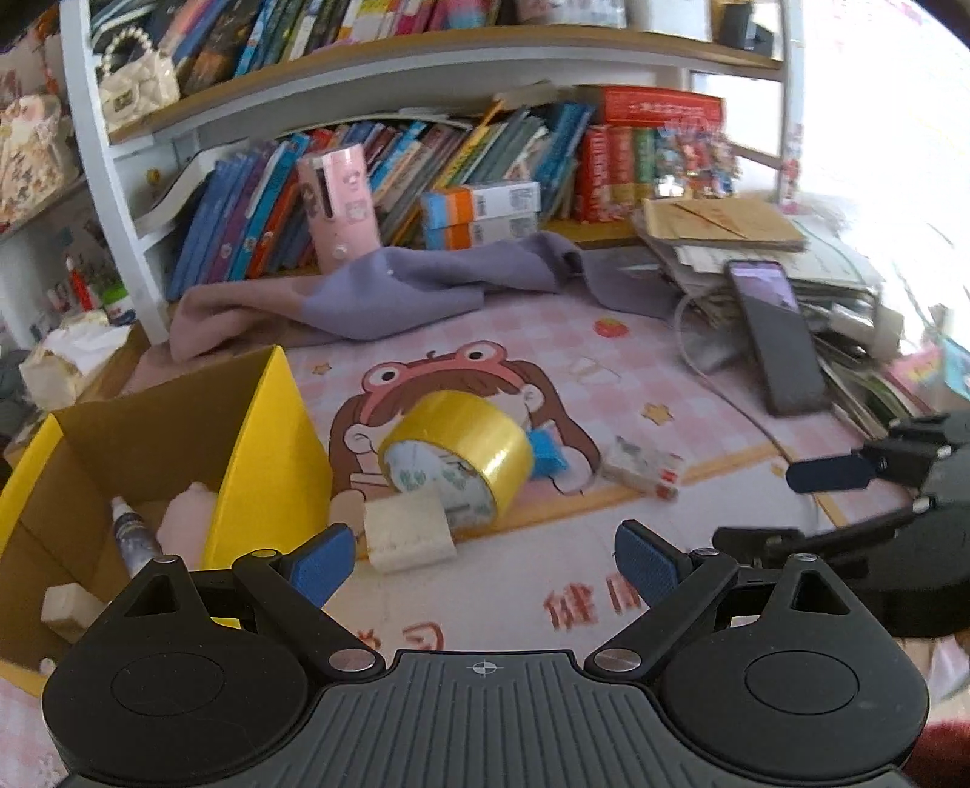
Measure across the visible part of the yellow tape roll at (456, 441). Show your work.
Real span ≈ 7.5 cm
Opposite edges: (403, 418), (514, 495)
Span in pixels = √((514 - 403)² + (495 - 418)²) = 135 px
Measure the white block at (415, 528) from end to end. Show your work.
Real span ≈ 4.9 cm
Opposite edges: (366, 541), (447, 520)
Span in pixels = √((447 - 366)² + (541 - 520)²) = 84 px
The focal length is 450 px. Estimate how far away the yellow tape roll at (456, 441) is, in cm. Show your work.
Depth = focal length × real span / span in pixels = 450 × 7.5 / 135 = 25.0 cm
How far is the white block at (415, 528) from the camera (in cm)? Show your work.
Depth = focal length × real span / span in pixels = 450 × 4.9 / 84 = 26.2 cm
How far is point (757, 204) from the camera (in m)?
0.434
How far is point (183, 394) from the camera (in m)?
0.251
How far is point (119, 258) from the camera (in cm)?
41.3
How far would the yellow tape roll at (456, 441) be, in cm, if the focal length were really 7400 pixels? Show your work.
Depth = focal length × real span / span in pixels = 7400 × 7.5 / 135 = 411.1 cm
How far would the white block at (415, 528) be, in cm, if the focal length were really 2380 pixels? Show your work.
Depth = focal length × real span / span in pixels = 2380 × 4.9 / 84 = 138.8 cm
